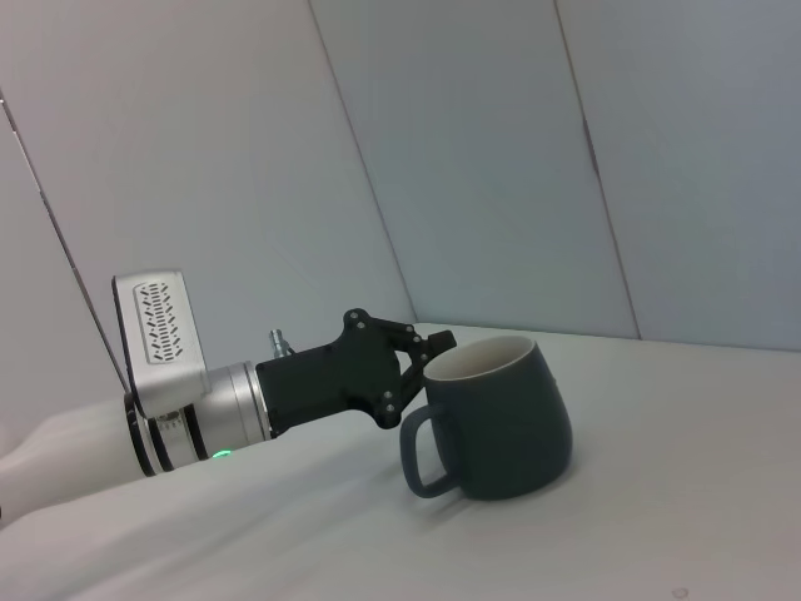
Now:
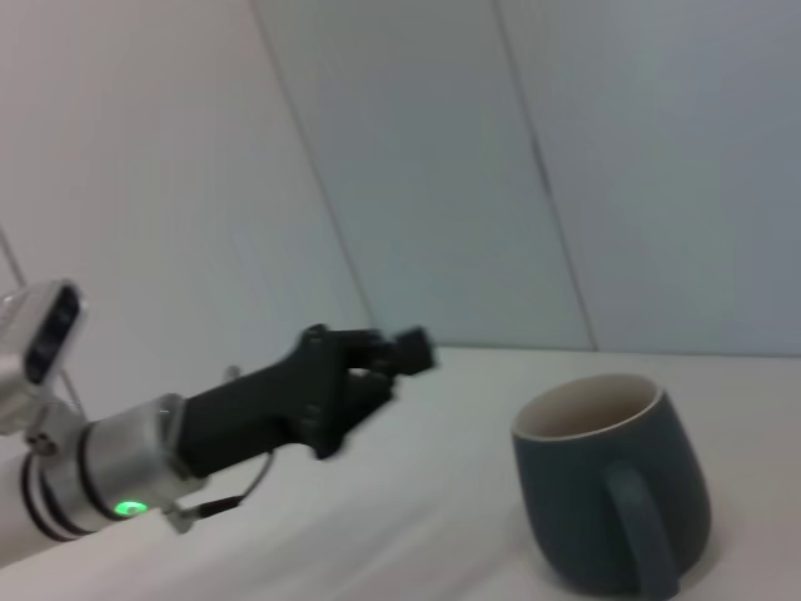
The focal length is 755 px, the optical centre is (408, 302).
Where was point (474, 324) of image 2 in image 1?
[513, 308]
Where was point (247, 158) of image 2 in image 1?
[290, 131]
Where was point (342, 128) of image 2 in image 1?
[386, 103]
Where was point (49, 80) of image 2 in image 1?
[97, 47]
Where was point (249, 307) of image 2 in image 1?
[287, 281]
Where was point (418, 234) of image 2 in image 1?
[460, 214]
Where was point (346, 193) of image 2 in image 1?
[388, 169]
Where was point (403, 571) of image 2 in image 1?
[434, 555]
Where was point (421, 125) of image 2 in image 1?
[467, 102]
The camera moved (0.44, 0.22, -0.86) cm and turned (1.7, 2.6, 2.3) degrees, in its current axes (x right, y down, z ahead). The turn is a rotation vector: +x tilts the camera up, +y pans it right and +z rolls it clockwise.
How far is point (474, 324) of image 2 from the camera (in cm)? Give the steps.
Same point in image 1: (513, 308)
Lens distortion: small
With the camera's turn undone = (513, 308) rotated by (-1.7, -2.6, -2.3) degrees = (479, 327)
Parallax in x = 479 − 474 = 5 px, too small to triangulate
Estimated depth ≈ 83.4 cm
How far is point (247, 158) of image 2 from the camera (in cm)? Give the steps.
Same point in image 1: (290, 131)
Lens distortion: small
With the camera's turn undone = (290, 131) rotated by (-1.7, -2.6, -2.3) degrees = (249, 159)
Parallax in x = 249 − 247 = 2 px, too small to triangulate
Estimated depth ≈ 92.7 cm
